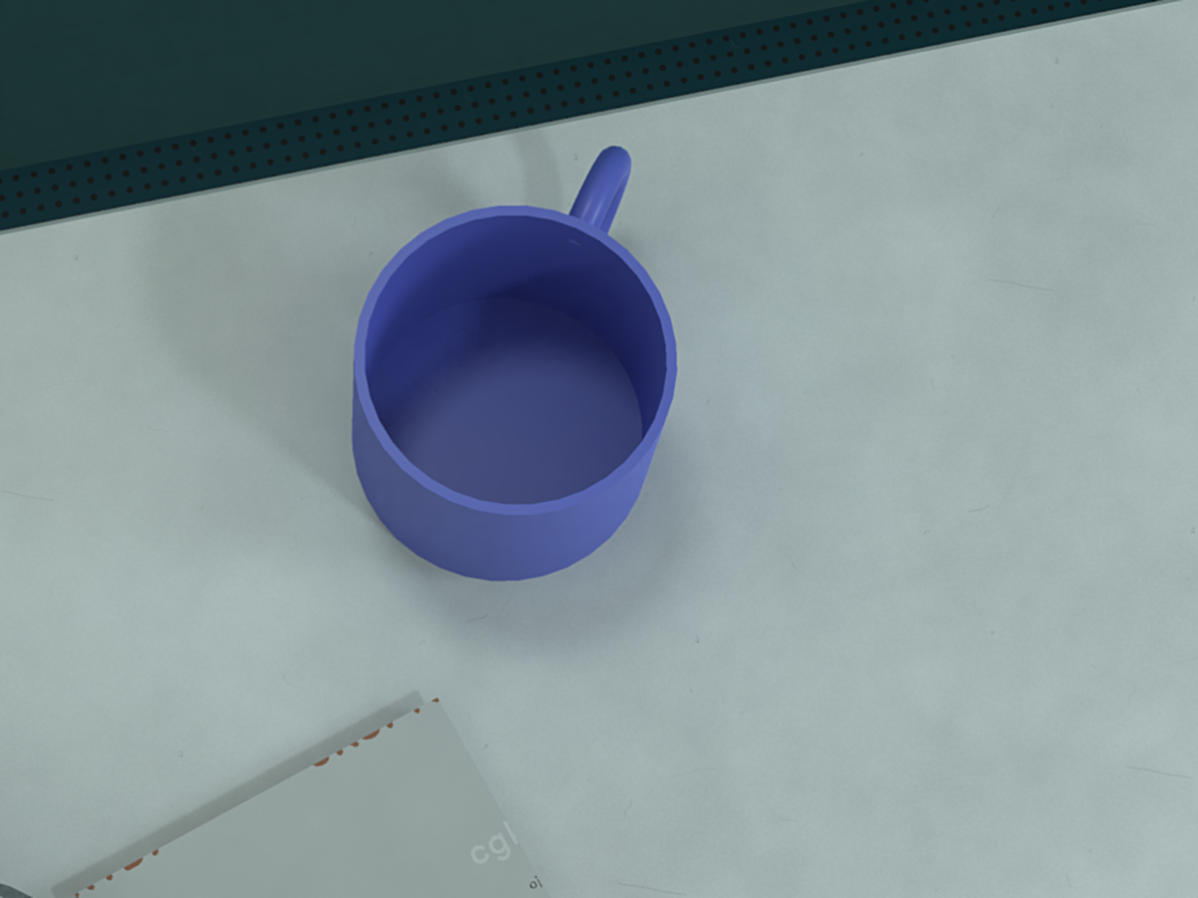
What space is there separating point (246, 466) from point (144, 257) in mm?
74

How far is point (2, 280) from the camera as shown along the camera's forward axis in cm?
103.9

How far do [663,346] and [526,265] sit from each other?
0.065 metres

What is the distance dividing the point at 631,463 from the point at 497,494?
8.5 cm

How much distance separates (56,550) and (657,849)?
0.659ft

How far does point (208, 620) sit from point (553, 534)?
0.114 meters

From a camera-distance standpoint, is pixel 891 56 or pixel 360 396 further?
pixel 891 56

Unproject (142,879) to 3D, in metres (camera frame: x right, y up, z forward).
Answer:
(-0.132, -0.125, 0.985)

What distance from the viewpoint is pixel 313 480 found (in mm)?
1030

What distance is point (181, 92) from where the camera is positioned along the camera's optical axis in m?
1.931

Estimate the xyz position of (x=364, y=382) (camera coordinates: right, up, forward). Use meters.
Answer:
(-0.066, 0.019, 0.955)

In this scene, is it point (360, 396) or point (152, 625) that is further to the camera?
point (152, 625)

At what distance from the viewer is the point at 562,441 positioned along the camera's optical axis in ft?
3.397

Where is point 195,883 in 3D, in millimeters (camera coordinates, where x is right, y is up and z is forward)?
(-117, -126, 986)

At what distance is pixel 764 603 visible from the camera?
1031 millimetres

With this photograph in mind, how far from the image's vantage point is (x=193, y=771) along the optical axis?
1.004 meters

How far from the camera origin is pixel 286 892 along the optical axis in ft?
3.240

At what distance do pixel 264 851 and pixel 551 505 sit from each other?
138 millimetres

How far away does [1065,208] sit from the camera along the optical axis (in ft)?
3.518

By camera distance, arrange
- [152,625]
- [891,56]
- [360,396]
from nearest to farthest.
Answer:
[360,396]
[152,625]
[891,56]

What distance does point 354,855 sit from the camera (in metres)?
0.992

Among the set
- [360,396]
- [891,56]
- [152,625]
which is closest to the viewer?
[360,396]

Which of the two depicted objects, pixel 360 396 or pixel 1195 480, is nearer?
pixel 360 396
